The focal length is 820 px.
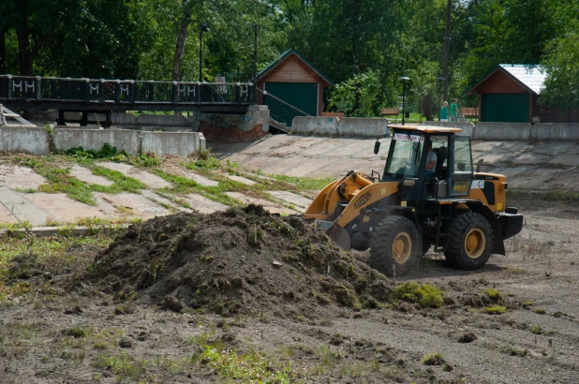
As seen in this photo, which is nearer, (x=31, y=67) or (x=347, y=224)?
(x=347, y=224)

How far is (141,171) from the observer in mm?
21797

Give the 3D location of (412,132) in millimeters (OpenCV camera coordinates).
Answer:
(2125, -1026, 14164)

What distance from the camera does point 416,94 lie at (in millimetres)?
56344

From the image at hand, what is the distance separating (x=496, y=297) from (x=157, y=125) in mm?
34209

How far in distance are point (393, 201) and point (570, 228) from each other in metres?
7.62

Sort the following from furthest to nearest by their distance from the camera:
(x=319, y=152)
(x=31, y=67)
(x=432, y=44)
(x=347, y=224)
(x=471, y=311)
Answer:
(x=432, y=44), (x=31, y=67), (x=319, y=152), (x=347, y=224), (x=471, y=311)

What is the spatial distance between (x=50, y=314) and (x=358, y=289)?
4.24 m

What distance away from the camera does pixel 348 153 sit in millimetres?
32562

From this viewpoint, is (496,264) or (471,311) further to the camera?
(496,264)

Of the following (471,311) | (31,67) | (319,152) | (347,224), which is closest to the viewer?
(471,311)

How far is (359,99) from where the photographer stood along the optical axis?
4822cm

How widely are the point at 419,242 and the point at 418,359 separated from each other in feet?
18.1

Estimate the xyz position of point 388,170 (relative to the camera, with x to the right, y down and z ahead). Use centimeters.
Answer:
(174, -37, 1448)

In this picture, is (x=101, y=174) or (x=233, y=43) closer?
(x=101, y=174)

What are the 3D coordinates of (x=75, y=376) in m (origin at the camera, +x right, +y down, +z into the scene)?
(-1.97, 1.69, 7.55)

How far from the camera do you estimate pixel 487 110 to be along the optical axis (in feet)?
135

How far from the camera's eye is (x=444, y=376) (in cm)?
797

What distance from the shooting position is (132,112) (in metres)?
50.4

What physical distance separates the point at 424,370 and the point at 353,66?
4593cm

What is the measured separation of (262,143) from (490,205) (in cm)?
2190

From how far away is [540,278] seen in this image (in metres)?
13.6

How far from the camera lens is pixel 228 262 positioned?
36.0ft
